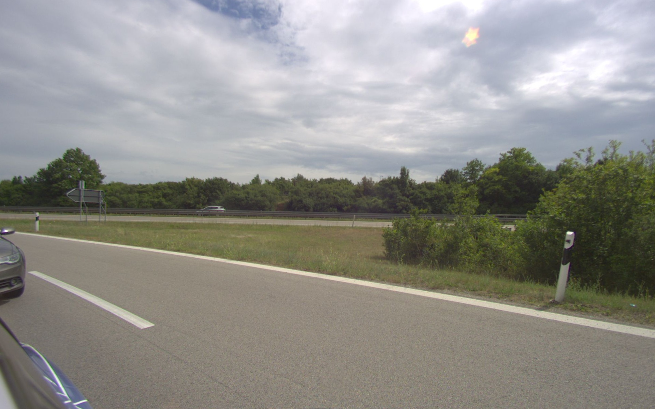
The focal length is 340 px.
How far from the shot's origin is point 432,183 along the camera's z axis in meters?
62.8

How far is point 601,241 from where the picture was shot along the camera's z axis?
33.2ft

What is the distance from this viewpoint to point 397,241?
1619 cm

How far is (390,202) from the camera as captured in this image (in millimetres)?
59236

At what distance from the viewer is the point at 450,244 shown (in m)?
13.2

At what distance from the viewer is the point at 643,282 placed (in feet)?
27.9

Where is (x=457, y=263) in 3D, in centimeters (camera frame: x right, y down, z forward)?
(525, 228, 1320)

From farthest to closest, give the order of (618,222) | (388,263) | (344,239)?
(344,239) → (388,263) → (618,222)

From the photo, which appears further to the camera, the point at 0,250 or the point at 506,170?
the point at 506,170

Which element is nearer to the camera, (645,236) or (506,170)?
(645,236)

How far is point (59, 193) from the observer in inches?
2585

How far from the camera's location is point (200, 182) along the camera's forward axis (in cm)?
6658

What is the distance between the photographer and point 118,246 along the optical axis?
13031mm

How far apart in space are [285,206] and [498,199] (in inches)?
1453

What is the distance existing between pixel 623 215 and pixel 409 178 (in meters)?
52.4

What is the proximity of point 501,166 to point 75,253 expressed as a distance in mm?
62128

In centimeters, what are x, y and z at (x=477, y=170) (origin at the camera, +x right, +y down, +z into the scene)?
(2736, -564, 5992)

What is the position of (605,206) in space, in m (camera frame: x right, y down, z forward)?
(8.48, 0.09, 10.20)

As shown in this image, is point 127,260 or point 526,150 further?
point 526,150

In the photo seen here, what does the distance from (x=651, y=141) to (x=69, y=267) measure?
56.2 ft

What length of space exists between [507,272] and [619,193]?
12.7 ft

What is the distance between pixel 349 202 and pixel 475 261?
158ft

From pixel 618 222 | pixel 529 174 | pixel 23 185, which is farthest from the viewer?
pixel 23 185
